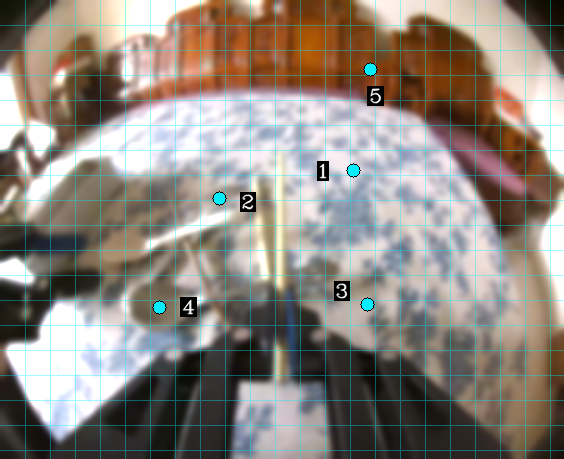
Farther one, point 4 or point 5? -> Point 5
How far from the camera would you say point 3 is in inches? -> 5.9 in
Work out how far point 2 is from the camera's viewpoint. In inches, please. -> 8.6 in
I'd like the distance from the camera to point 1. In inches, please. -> 10.2 in
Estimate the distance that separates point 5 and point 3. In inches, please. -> 44.7 in
